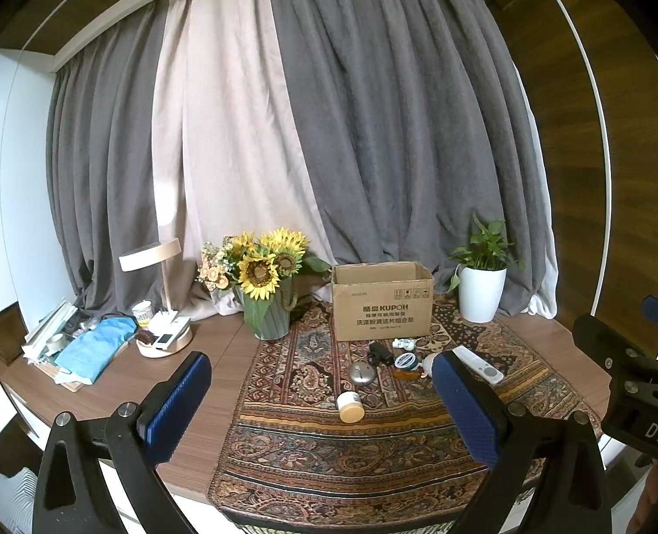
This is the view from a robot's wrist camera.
<question>Find the distance between the surface at (231, 94) and the pale curtain at (220, 155). Reply in plain English.</question>
<answer>It comes to 188 millimetres.</answer>
